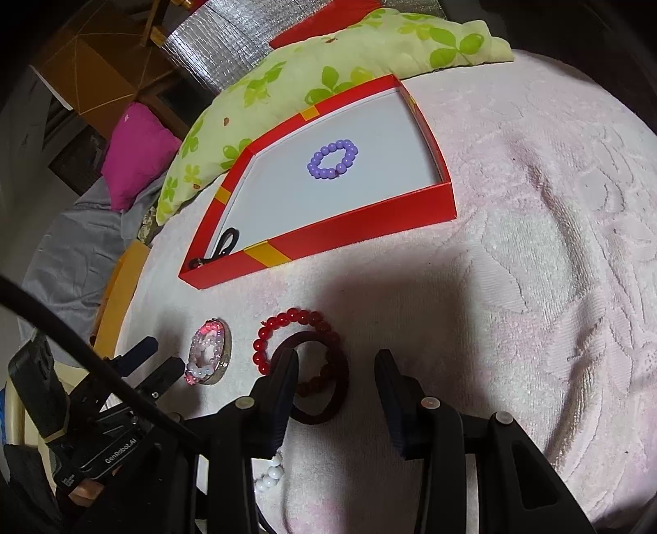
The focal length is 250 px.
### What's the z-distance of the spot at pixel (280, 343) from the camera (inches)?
6.5 inches

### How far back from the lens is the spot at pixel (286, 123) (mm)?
327 millimetres

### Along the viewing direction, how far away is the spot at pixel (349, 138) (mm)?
242 millimetres

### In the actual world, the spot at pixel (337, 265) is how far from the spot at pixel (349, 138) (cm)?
16.7 centimetres

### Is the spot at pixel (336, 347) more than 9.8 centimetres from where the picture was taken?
Yes

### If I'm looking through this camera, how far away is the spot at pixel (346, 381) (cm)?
12.9 centimetres

